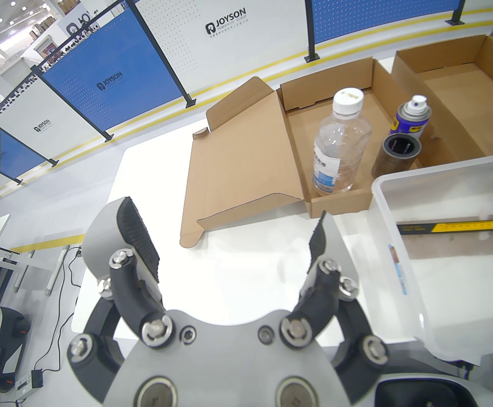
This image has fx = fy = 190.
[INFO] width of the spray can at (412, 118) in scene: 4.5cm
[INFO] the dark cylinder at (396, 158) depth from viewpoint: 25.7cm
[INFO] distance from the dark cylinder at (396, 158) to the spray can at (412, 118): 6.3cm
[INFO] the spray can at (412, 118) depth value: 25.0cm
